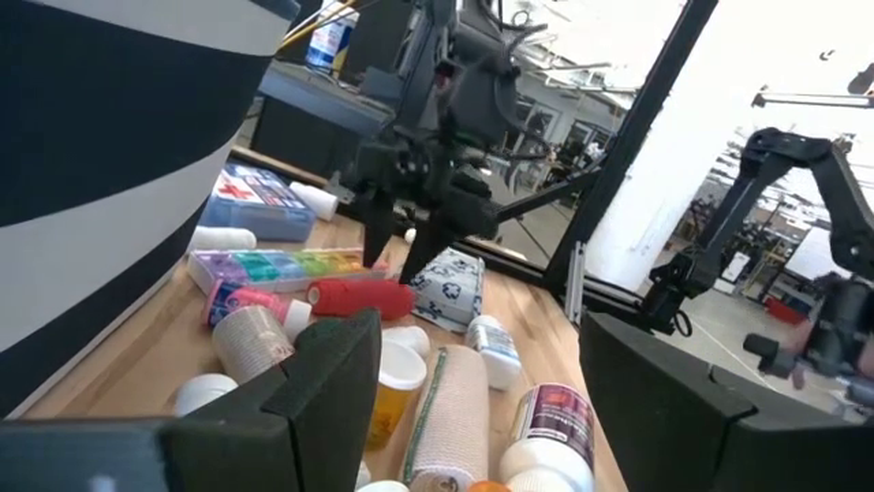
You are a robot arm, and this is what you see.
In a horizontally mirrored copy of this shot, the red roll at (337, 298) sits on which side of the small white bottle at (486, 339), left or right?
right
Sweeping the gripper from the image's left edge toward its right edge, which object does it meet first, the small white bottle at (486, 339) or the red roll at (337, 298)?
the red roll
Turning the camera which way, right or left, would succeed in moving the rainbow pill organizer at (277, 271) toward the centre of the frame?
left
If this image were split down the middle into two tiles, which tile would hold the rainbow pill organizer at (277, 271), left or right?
left
